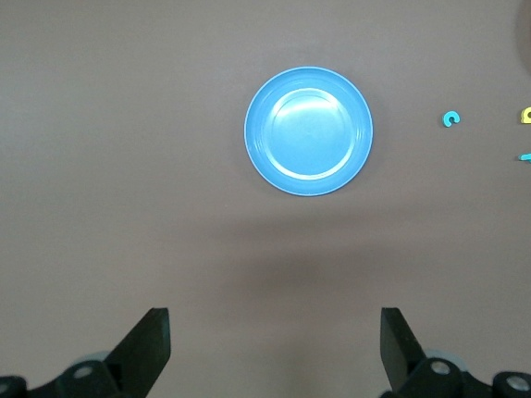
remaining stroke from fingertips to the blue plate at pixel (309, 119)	41.5 centimetres
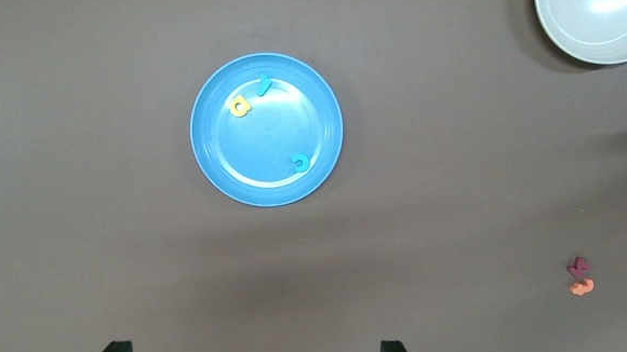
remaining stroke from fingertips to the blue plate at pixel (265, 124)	40.5 centimetres
